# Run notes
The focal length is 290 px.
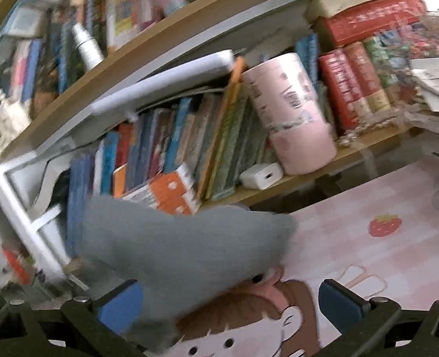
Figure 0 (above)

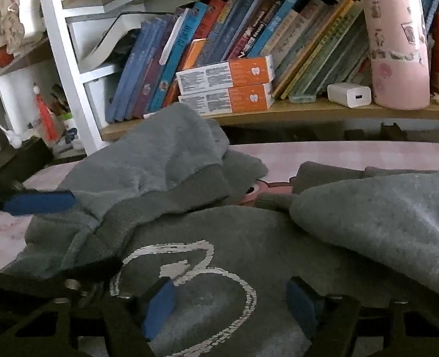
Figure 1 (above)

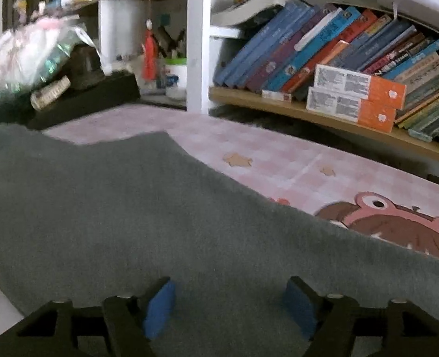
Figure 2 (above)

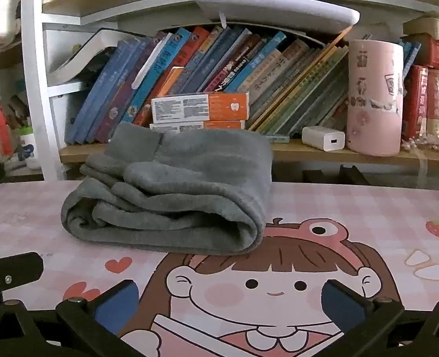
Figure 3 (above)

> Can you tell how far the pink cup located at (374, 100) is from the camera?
34.3 centimeters
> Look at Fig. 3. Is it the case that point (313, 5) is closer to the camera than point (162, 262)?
No
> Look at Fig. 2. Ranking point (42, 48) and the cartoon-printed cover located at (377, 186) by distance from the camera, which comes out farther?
Point (42, 48)
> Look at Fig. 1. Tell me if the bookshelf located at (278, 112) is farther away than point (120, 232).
Yes
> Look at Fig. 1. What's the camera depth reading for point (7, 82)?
69.5 centimeters
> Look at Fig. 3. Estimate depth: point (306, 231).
27.3 centimeters
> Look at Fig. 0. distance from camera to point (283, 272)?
28.1 centimeters
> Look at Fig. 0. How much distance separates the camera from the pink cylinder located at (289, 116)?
37.2 centimeters
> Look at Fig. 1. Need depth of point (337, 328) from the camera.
6.5 centimeters
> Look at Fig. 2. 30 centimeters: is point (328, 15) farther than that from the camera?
Yes
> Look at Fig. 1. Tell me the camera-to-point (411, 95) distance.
30.8 centimeters
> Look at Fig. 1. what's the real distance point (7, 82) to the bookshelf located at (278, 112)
81.4 centimeters
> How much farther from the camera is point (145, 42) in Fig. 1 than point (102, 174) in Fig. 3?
23.4 centimeters
